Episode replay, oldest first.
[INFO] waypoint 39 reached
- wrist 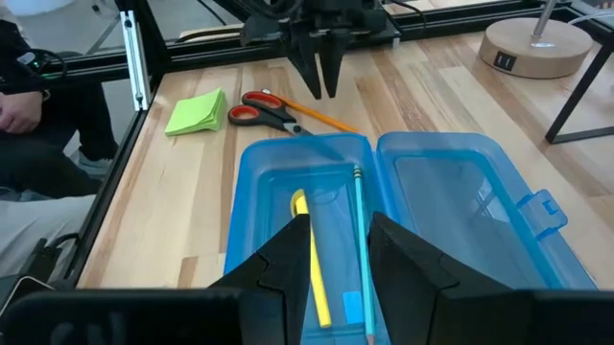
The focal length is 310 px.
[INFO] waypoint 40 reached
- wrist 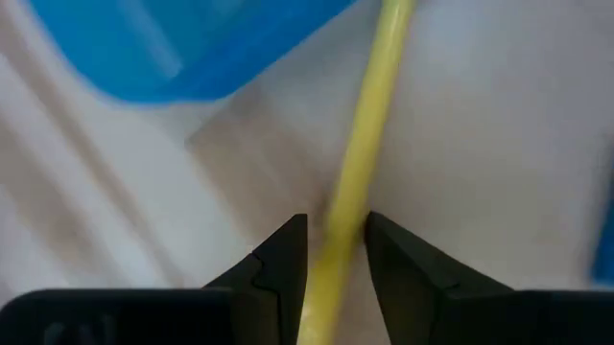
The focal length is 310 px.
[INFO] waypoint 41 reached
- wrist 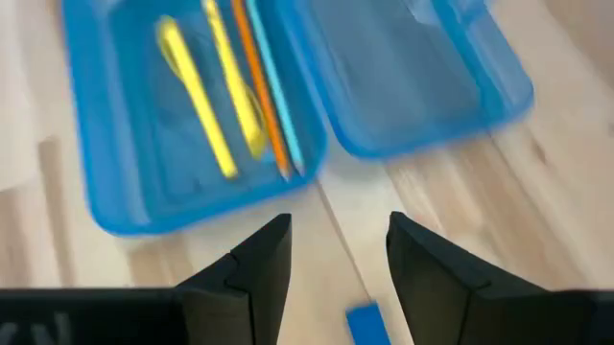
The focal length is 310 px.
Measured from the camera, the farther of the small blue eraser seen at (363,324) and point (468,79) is point (468,79).
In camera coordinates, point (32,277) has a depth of 19.6 centimeters.
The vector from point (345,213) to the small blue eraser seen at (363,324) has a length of 6.6 centimeters.
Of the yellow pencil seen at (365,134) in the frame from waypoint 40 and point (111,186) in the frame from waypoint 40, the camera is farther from point (111,186) in the frame from waypoint 40.
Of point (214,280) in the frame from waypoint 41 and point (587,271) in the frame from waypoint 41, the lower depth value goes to point (214,280) in the frame from waypoint 41.
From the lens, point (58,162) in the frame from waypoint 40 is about 12.2 centimeters away.
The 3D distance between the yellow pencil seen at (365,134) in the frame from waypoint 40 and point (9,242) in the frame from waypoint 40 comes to 15.5 centimeters.
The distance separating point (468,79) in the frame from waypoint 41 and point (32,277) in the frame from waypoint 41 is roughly 32.3 centimeters.
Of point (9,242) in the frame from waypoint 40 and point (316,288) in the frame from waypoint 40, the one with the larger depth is point (9,242) in the frame from waypoint 40.
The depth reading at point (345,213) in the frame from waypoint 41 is 20.0 centimeters.
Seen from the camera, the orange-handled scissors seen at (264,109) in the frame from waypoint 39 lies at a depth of 43.4 centimeters.
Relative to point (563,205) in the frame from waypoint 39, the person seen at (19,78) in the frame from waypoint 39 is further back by 22.7 centimeters.
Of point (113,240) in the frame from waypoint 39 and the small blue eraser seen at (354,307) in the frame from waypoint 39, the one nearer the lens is the small blue eraser seen at (354,307) in the frame from waypoint 39.
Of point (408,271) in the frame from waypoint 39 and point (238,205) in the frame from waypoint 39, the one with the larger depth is point (238,205) in the frame from waypoint 39.
